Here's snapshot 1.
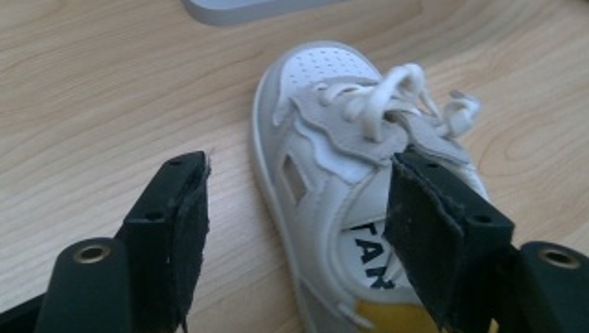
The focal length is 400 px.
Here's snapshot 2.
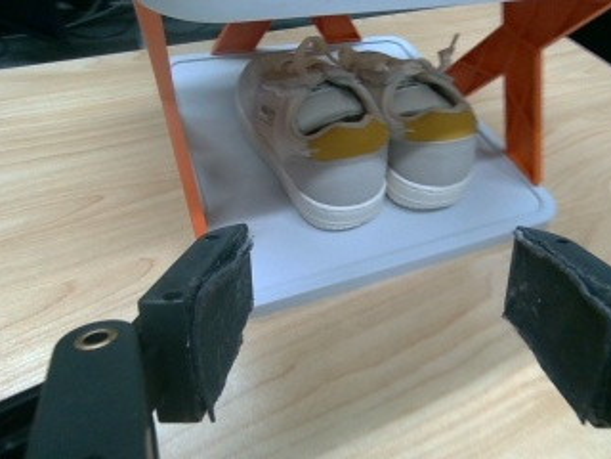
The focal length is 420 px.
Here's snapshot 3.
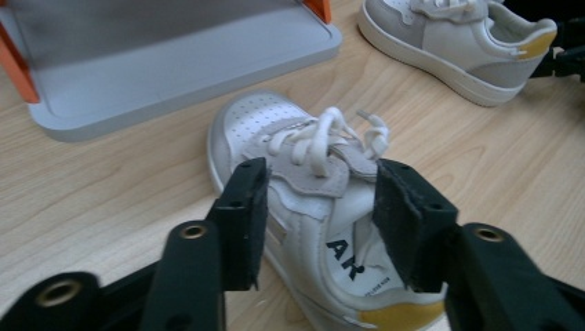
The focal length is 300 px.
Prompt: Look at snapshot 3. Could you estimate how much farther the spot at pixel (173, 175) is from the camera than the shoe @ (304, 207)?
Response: 8.0 cm

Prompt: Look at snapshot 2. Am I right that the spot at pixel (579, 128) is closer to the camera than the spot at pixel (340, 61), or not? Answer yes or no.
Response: No

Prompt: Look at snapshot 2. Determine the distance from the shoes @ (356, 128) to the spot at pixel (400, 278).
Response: 9.4 cm

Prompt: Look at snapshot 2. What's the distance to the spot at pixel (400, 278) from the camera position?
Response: 25.0 cm

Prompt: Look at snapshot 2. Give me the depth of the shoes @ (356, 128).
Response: 22.1 cm

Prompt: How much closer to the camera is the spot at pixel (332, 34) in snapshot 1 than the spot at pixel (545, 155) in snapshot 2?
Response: 6.8 cm

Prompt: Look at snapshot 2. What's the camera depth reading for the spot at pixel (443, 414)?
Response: 20.1 cm

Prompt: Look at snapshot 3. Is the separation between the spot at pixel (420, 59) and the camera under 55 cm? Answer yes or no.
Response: Yes

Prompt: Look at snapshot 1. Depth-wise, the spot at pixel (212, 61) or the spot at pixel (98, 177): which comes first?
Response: The spot at pixel (98, 177)

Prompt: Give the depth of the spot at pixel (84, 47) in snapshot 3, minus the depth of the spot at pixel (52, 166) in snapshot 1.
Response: 4.1 cm

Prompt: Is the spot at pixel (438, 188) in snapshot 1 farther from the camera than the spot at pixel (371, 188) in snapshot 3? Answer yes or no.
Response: No

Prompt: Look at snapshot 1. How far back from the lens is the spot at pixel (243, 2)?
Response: 25.1 cm

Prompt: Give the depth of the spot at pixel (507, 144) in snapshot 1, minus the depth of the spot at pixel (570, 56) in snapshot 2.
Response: -20.9 cm

